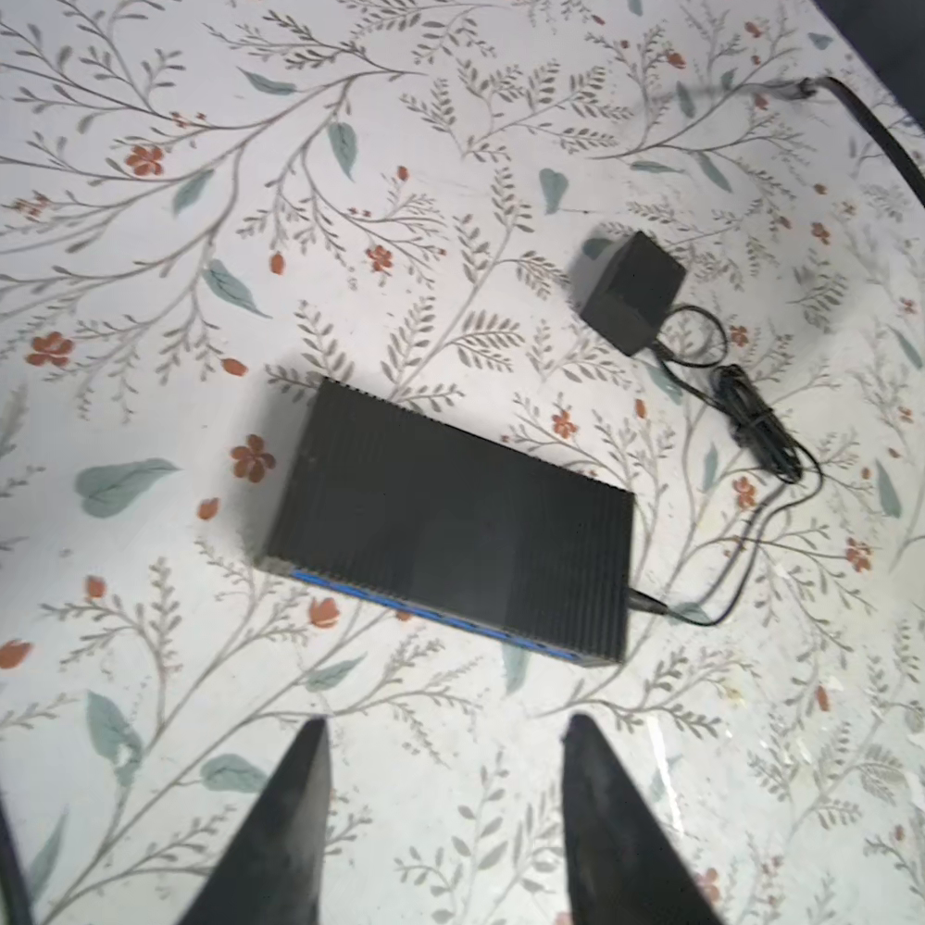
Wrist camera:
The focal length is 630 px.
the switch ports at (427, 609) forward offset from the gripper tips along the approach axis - 10.5 centimetres.
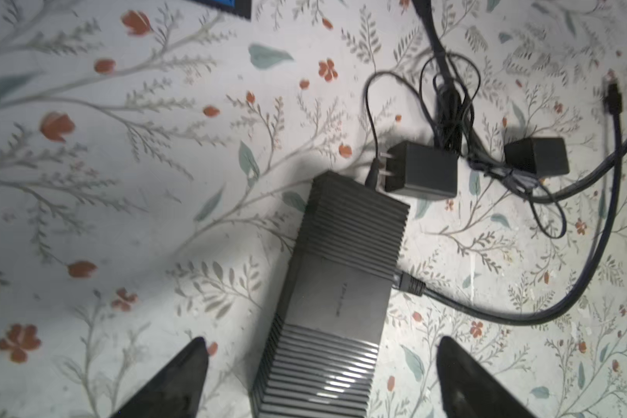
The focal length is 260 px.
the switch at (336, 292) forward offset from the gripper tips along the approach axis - 6.1 centimetres.
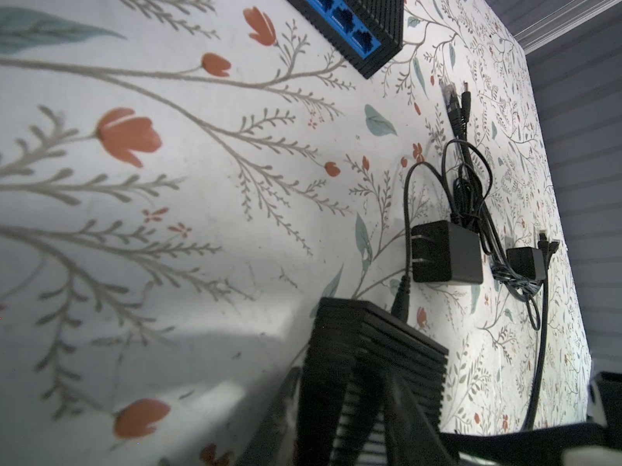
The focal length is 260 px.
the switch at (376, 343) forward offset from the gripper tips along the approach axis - 0.9 centimetres.
